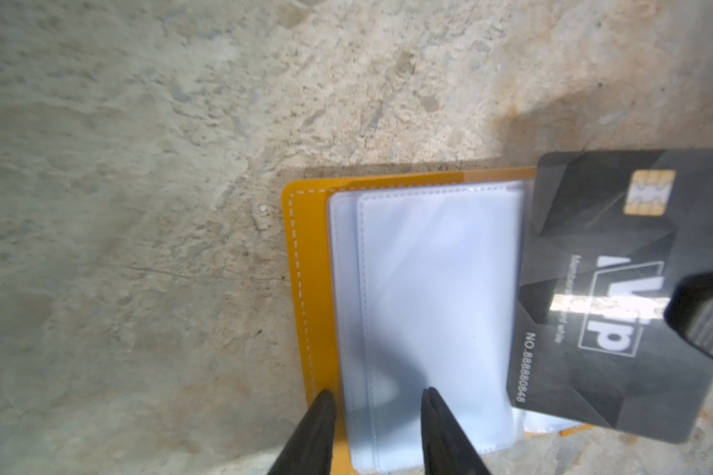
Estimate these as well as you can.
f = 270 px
Input: Looking down from my wrist, is the floppy-sleeved card holder @ (311, 282) off to my left?
1: No
2: Yes
Output: 2
Input: Forward gap along the gripper's axis between gripper tips and the floppy-sleeved card holder @ (311, 282)? Report lengths in cm.
Output: 0.9 cm
